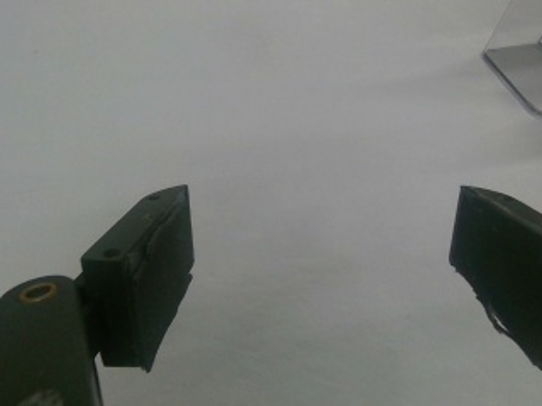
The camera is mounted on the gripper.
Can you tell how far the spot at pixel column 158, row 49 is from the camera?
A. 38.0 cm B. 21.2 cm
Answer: B
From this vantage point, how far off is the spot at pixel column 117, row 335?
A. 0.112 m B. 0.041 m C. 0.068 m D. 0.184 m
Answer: C
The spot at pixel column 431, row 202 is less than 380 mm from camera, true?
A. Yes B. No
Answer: A
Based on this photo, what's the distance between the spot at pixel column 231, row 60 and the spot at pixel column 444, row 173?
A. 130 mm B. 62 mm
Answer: A
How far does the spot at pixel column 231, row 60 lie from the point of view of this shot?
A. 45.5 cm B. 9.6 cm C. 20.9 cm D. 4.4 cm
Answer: C
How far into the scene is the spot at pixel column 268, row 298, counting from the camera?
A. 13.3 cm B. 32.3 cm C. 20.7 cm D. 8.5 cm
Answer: A
